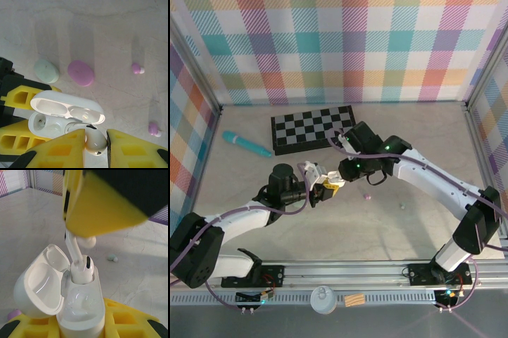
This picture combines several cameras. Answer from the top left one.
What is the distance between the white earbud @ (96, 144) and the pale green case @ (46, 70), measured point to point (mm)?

239 millimeters

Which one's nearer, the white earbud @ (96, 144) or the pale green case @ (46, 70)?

The white earbud

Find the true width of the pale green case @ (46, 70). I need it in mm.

61 millimeters

